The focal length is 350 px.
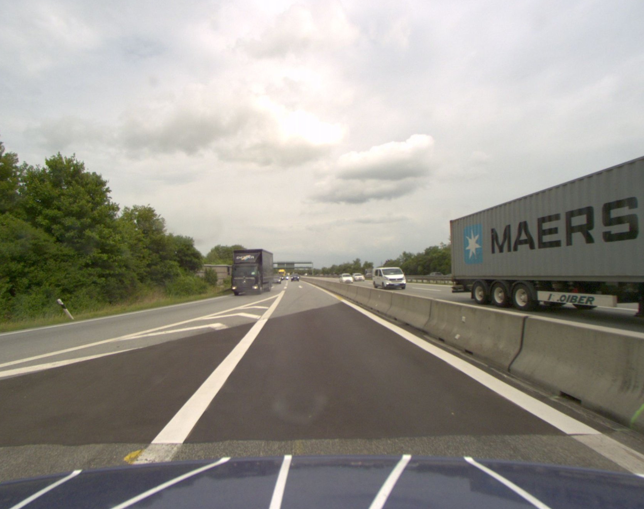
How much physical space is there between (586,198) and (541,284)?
3.35 meters

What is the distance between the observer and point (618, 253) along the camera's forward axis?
9.39 meters

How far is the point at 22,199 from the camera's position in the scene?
21.1 meters

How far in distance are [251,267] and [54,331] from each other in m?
18.0

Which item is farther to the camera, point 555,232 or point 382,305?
point 382,305

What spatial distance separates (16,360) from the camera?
23.3ft

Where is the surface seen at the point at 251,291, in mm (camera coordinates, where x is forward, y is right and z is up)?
(27647, -5858, -3000)

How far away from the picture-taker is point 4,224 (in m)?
15.6

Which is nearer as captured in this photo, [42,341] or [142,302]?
[42,341]

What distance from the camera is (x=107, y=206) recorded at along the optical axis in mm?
21409

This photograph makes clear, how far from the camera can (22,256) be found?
51.6 ft

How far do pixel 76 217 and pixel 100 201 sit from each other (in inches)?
153

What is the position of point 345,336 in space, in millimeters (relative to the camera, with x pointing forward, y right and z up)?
(8936, 529, -2119)

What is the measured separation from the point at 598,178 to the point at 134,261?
1000 inches

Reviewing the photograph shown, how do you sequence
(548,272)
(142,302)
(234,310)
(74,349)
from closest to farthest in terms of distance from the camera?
(74,349)
(548,272)
(234,310)
(142,302)

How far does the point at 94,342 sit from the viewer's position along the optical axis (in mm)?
8978

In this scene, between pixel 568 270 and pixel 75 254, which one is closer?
pixel 568 270

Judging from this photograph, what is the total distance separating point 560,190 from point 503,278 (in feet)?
12.9

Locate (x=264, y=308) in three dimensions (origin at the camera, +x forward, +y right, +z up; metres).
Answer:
(17.02, -2.94, -2.71)

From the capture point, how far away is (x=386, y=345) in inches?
308

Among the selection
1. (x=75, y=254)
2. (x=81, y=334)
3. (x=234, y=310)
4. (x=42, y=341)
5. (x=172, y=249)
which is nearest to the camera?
(x=42, y=341)

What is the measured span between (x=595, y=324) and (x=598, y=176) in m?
3.88

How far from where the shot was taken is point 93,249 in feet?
67.0
